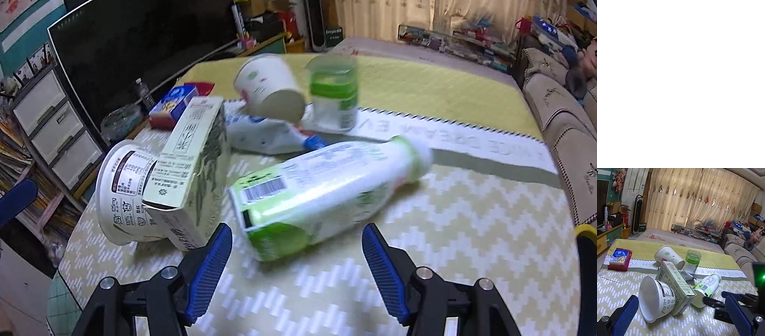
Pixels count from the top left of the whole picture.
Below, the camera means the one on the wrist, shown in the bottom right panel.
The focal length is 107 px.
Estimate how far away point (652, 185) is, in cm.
208.7
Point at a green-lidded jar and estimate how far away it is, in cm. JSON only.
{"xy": [692, 261], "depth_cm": 36.0}
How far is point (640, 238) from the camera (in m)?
1.804
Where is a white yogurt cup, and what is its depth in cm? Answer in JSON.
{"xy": [655, 299], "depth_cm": 18.5}
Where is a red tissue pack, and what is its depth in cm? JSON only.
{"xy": [620, 258], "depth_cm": 30.6}
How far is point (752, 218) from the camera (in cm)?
205.2
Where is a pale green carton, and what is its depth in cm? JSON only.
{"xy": [676, 288], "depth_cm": 22.1}
